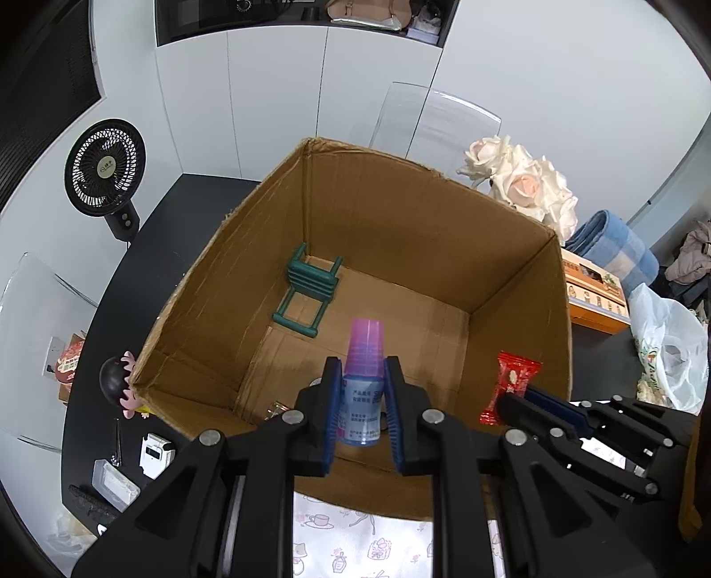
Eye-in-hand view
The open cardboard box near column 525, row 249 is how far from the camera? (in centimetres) 27.2
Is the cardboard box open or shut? The cardboard box is open at the top.
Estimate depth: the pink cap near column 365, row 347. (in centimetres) 13.0
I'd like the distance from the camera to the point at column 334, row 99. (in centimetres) 85.8
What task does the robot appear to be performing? Moving items into or out of a box
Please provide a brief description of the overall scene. Black robotic grippers are positioned over a large brown container on a dark table, with one holding a small bottle and another near a red packet. A green miniature chair lies inside the container. A black fan, artificial white roses, a rolled blue cloth and a white plastic bag are visible around it, with white panels in the background.
